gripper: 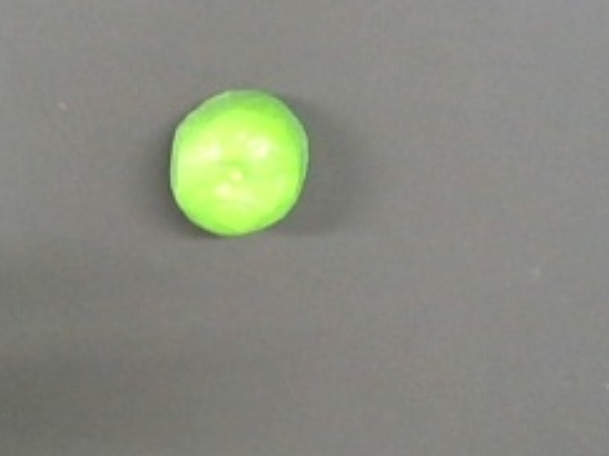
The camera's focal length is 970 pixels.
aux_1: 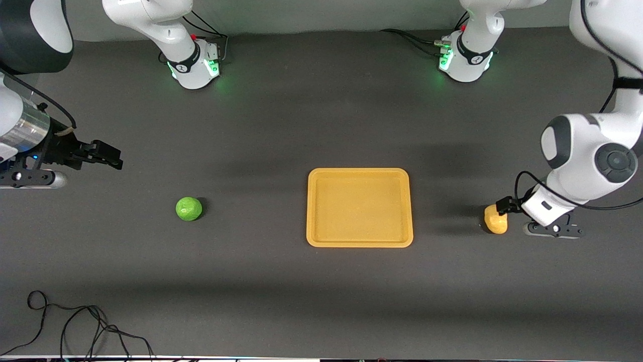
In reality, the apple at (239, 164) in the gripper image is 7.2 cm wide.
